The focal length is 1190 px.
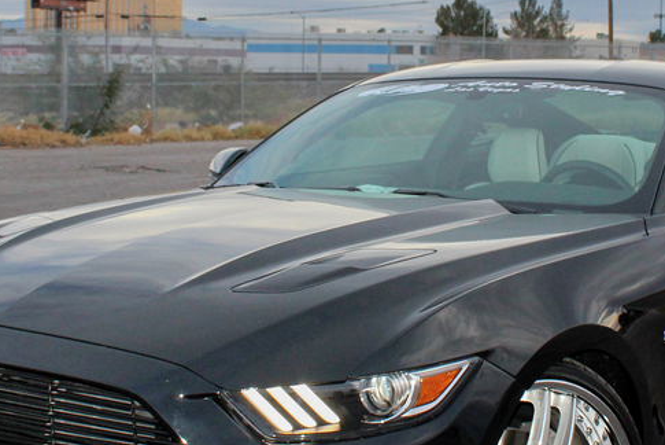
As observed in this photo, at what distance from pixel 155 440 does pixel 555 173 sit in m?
1.97

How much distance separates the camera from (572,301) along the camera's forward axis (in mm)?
2952

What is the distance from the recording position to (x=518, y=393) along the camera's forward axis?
2674 mm

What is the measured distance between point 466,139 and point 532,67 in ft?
1.92

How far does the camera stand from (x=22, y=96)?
25102 millimetres

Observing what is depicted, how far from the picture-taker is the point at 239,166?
4696 mm

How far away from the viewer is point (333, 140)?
456cm

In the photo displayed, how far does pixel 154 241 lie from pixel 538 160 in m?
1.41

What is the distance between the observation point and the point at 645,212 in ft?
11.8

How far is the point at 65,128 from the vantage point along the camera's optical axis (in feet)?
83.0

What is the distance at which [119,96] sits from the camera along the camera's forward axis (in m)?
26.1

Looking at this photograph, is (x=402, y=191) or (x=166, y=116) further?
(x=166, y=116)

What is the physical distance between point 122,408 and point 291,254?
75 cm

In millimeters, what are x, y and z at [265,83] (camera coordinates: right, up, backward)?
(-1631, 3373, -29475)

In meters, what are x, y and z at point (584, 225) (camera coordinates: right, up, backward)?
(0.72, -0.01, -3.40)

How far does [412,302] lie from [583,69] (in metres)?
2.11

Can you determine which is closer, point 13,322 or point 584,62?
point 13,322

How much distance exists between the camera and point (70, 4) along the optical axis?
7720cm

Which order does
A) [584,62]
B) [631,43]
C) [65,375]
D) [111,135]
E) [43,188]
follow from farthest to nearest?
[631,43] > [111,135] > [43,188] > [584,62] > [65,375]

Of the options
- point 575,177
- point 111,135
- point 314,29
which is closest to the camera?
point 575,177

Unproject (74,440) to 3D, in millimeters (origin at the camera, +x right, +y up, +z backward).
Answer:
(-540, -455, -2484)

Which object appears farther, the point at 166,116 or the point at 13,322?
the point at 166,116

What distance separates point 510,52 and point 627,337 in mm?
34994
